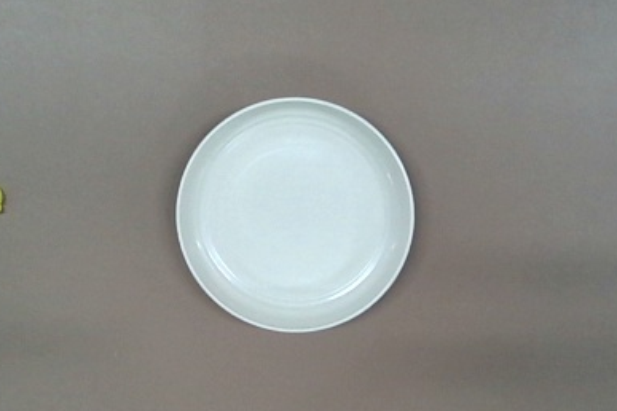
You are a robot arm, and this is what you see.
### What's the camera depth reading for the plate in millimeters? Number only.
530

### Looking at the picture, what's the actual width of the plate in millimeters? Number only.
198

